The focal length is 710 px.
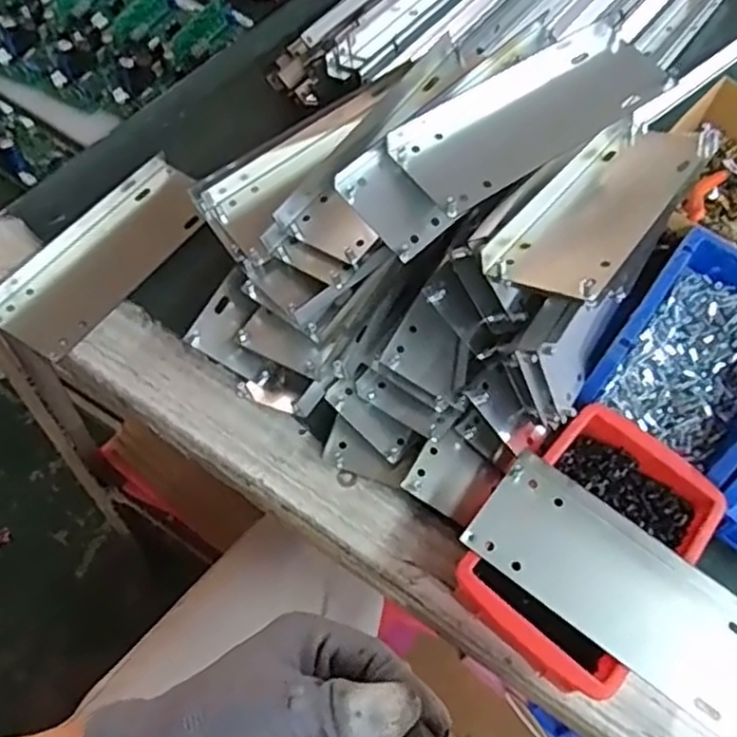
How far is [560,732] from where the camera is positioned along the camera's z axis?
66.9cm

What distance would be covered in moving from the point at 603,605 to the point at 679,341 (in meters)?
0.21

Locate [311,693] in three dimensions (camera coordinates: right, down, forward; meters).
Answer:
(-0.023, 0.135, 0.290)

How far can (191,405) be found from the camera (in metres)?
0.46

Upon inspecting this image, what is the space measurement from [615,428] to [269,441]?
21.9 cm

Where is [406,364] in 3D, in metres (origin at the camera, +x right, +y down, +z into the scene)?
(0.023, -0.003, 0.438)

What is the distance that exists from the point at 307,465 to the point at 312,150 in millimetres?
211

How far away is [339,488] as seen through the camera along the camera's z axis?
444 mm

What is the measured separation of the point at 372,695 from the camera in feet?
0.95

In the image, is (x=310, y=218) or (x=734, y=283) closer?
(x=310, y=218)

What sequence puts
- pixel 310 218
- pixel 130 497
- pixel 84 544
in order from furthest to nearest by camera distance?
pixel 84 544 → pixel 130 497 → pixel 310 218

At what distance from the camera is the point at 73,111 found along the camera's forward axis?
2.194 feet

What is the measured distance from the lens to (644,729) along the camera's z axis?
38.4 centimetres

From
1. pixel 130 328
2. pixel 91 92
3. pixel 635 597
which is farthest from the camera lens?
pixel 91 92

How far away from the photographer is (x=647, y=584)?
0.36 meters

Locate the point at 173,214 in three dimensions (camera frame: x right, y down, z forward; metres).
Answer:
(-0.146, -0.116, 0.536)

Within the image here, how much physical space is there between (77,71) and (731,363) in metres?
0.63

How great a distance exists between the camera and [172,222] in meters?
0.53

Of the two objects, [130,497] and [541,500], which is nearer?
[541,500]

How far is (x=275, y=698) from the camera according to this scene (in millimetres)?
290

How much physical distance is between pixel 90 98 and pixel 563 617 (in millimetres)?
606

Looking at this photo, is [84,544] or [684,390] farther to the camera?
[84,544]

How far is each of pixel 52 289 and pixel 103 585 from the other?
2.536 feet
